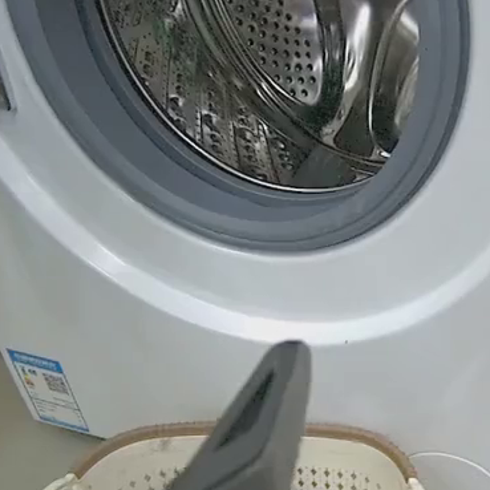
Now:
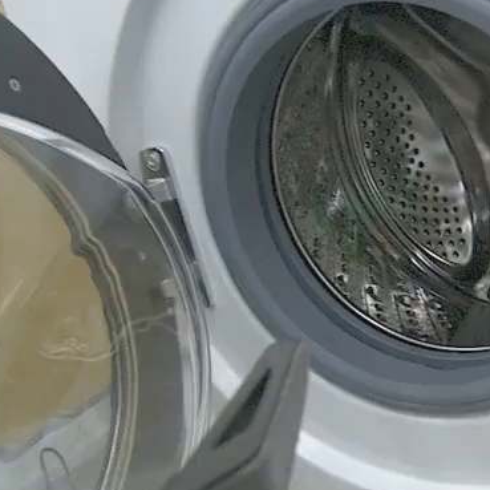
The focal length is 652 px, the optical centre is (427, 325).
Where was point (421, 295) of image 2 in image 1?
[264, 131]
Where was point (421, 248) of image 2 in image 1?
[268, 81]
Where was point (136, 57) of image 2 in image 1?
out of view
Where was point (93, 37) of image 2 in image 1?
out of view
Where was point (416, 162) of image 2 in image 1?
out of view
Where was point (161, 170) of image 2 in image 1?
out of view
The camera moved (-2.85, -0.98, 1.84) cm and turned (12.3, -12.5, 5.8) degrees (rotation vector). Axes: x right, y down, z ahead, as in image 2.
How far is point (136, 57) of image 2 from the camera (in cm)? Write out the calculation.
Match in image 1: out of view, so can't triangulate
Depth: about 48.8 cm
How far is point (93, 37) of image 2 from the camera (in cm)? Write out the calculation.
Match in image 1: out of view, so can't triangulate
Depth: about 48.1 cm
